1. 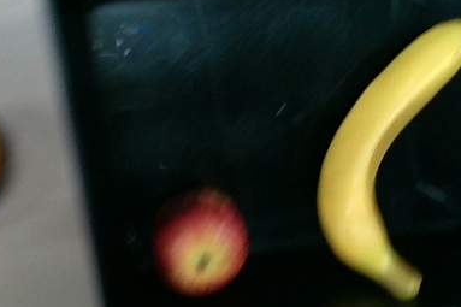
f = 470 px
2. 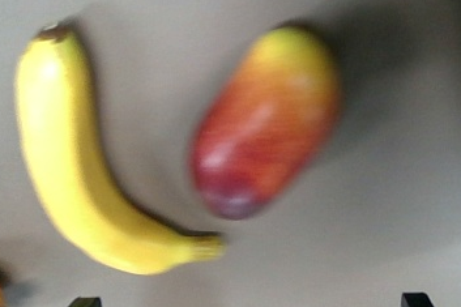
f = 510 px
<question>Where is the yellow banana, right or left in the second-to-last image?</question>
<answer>right</answer>
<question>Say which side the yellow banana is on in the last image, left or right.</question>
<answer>left</answer>
